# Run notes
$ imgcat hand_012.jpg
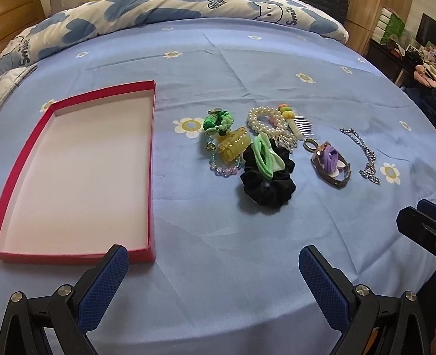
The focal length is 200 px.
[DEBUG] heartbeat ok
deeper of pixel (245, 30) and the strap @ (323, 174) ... pixel (245, 30)
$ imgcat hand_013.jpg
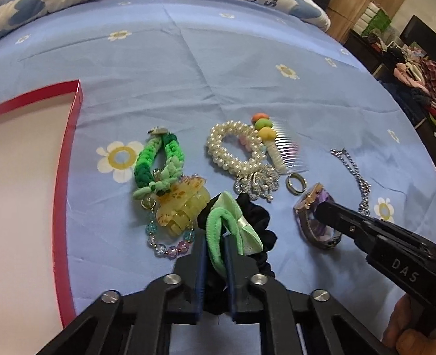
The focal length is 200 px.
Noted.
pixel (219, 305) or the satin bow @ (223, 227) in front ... pixel (219, 305)
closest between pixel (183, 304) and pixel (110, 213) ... pixel (183, 304)
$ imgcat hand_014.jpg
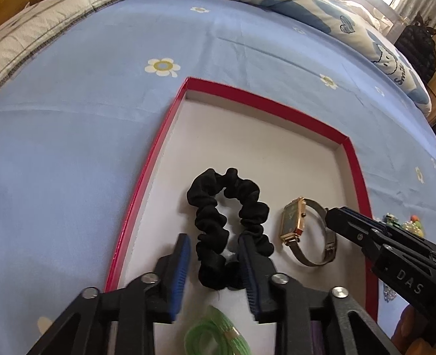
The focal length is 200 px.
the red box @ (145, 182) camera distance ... 132 millimetres
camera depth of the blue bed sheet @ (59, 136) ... 150 millimetres
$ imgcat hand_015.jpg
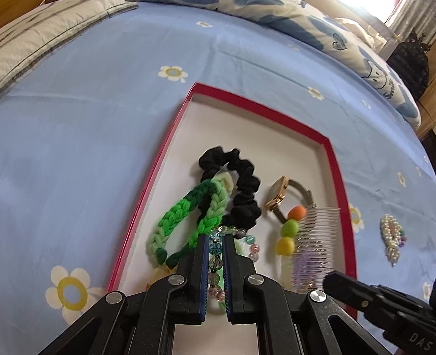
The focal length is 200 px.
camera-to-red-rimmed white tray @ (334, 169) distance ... 246 millimetres
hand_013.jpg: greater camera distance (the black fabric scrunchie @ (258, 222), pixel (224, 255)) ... the black fabric scrunchie @ (258, 222)
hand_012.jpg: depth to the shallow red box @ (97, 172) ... 211 millimetres
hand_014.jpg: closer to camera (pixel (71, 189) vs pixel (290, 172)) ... pixel (71, 189)
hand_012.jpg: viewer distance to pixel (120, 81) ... 351 millimetres
